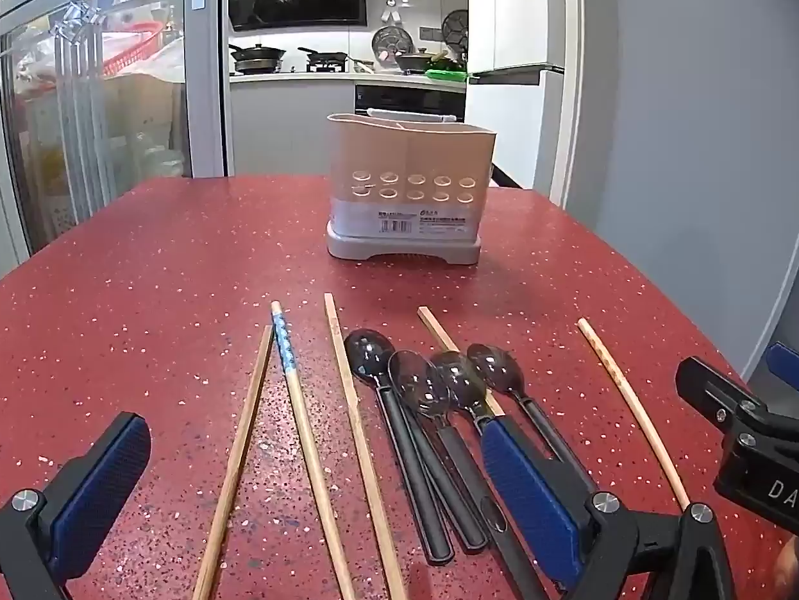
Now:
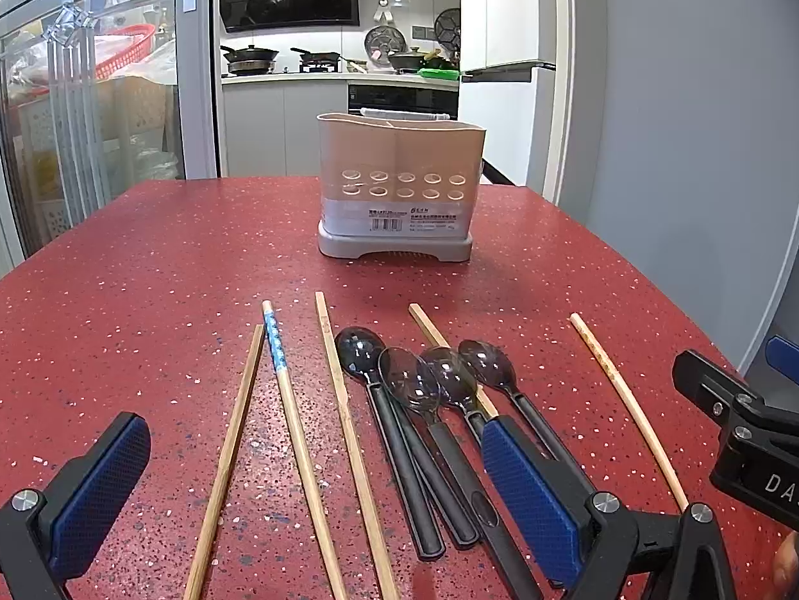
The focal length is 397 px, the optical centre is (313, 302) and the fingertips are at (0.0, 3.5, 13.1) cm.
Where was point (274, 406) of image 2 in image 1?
[284, 409]
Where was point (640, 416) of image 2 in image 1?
[646, 422]
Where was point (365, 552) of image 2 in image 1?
[374, 556]
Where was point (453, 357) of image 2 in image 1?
[461, 360]
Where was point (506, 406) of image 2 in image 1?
[515, 410]
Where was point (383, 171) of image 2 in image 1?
[394, 172]
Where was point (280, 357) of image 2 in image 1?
[289, 359]
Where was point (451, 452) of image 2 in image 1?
[460, 457]
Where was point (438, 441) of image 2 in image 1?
[448, 445]
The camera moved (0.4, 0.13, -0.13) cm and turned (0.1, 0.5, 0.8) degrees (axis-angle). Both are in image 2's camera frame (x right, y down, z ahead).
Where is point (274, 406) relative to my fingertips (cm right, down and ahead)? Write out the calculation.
Match in image 1: (284, 409)
Lens distortion: small
Without the rotation = (284, 409) rotated by (-0.1, -0.5, -0.8) degrees = (282, 410)
Disparity in x = 282 - 274 = 8 px, too small to triangulate
Depth ≈ 21.6 cm
Right of the camera ≈ -2.2 cm
Down from the camera ≈ 5.8 cm
Offset = (right, down, depth) - fingertips = (-2.2, 5.8, 21.6) - (0.0, 3.5, 13.1) = (-2.2, 2.3, 8.5) cm
Between the fingers? no
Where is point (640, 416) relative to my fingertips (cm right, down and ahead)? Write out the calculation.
Match in image 1: (646, 422)
Lens distortion: too large to triangulate
Depth ≈ 17.6 cm
Right of the camera ≈ 20.3 cm
Down from the camera ≈ 7.1 cm
Offset = (right, down, depth) - fingertips = (20.3, 7.1, 17.6) - (0.0, 3.5, 13.1) = (20.3, 3.6, 4.5) cm
Between the fingers? no
